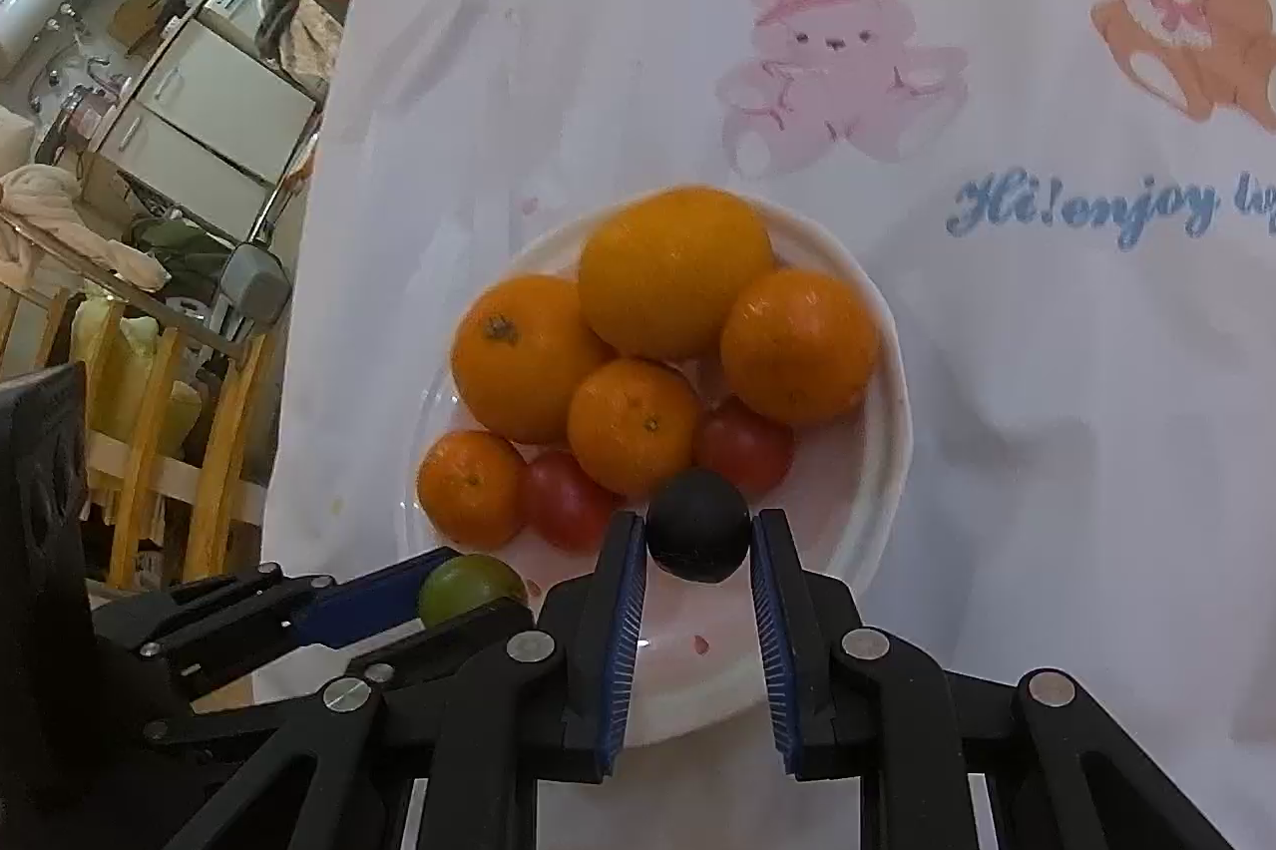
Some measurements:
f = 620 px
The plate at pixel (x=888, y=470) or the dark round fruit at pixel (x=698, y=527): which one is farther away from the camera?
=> The plate.
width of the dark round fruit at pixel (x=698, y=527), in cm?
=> 2.4 cm.
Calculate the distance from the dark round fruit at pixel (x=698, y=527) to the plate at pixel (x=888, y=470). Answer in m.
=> 0.060 m.
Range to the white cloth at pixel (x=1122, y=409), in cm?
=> 14.1 cm.
